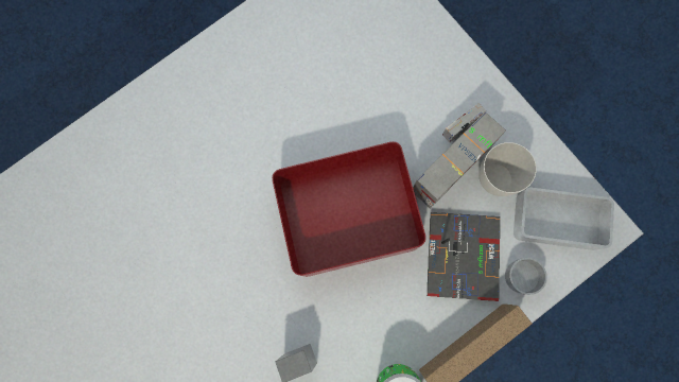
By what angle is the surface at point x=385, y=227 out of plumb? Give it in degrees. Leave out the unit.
90
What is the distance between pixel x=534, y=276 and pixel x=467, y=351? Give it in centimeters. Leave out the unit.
19
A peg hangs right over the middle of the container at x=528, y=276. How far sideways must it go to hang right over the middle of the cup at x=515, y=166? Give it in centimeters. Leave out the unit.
17
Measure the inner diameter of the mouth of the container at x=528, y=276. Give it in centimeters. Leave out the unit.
5
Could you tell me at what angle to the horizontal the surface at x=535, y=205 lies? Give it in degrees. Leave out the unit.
0
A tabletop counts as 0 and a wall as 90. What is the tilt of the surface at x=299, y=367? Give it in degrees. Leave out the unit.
0
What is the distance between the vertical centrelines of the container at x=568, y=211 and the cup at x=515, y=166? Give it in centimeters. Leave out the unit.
12
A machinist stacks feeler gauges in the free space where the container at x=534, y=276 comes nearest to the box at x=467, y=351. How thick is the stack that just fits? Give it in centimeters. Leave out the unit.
3
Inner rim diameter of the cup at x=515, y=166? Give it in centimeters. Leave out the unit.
8
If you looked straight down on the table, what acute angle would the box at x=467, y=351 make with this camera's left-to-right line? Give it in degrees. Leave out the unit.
37
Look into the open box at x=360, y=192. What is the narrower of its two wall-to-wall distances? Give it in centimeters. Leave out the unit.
17
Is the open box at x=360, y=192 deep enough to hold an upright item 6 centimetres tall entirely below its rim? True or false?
true
